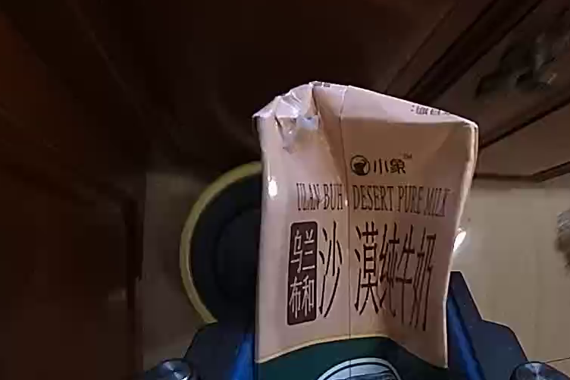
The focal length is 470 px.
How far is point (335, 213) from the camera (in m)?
0.098
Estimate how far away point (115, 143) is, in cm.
53.2
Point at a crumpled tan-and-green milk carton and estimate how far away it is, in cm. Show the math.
Location: (361, 307)
Endpoints: (255, 314), (446, 314)
Span in the image = 446 - 255 = 191 px
Real span: about 4.1 cm
Distance from the camera = focal length * real span / span in the image = 470 * 4.1 / 191 = 10.1 cm
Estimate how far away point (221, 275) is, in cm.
76.3
